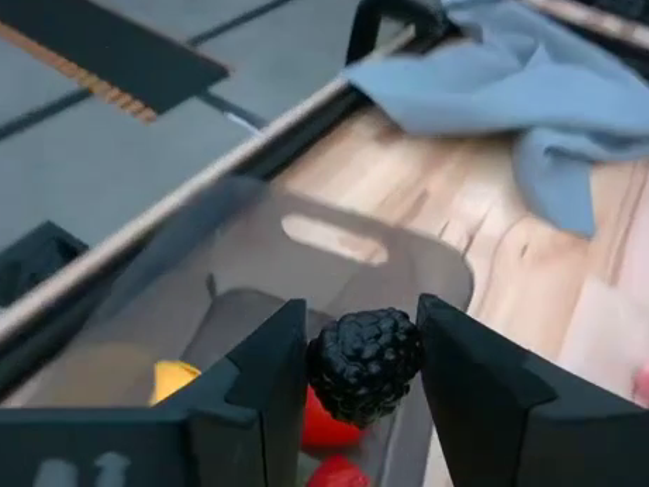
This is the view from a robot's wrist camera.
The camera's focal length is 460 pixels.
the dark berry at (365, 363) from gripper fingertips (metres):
0.02
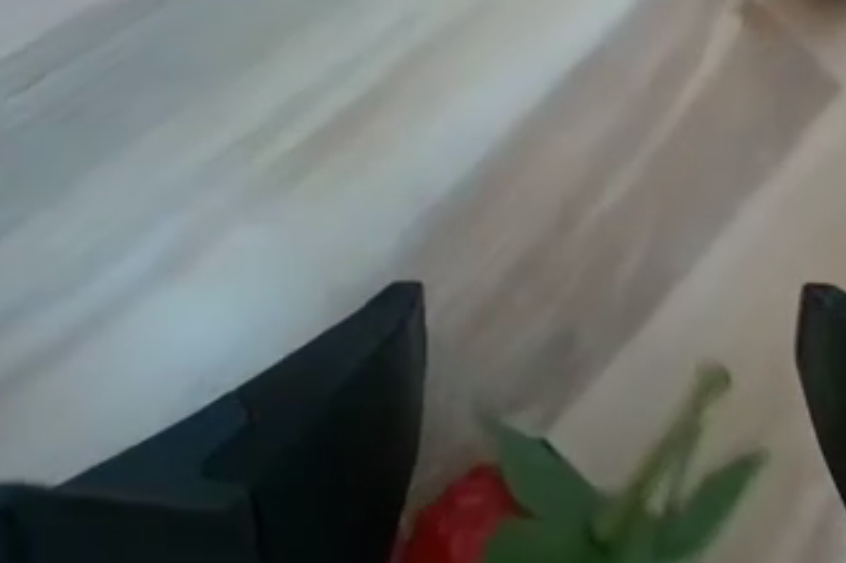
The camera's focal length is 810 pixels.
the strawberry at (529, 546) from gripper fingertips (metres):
0.03
